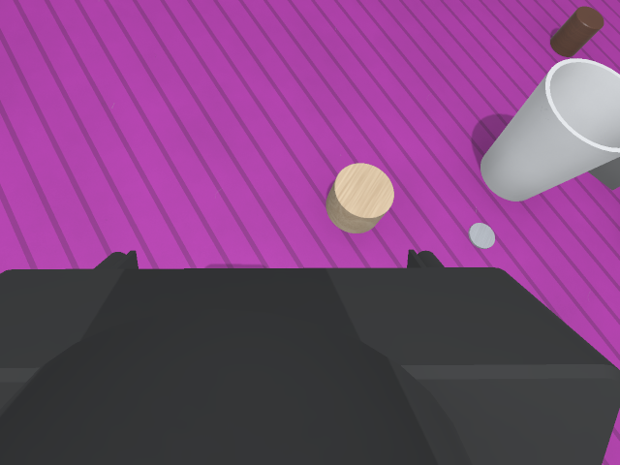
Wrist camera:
### depth of the surface at (410, 163) relative to the cup at (552, 143), how much more
Tell me briefly.
65 mm more distance.

### What's the camera's distance to the cylinder at (359, 198)? Tell me briefly.
258 mm.

### Along the viewing direction, how far away is the coin at (481, 235)? Answer in a sentence.
It's roughly 294 mm from the lens.

### The surface at (368, 130) and the surface at (108, 240): which is further from the camera? Answer in a sentence.
My answer is the surface at (368, 130).

### Please compute the straight-line distance between the surface at (540, 29) and the cup at (552, 143). Answer in a sentence.
The distance is about 223 mm.

### For this image, is the surface at (7, 55) less than 500 mm away from the camera?
yes

### Find the distance between the surface at (540, 29) and the camera. Tell me briefly.
Around 395 mm.

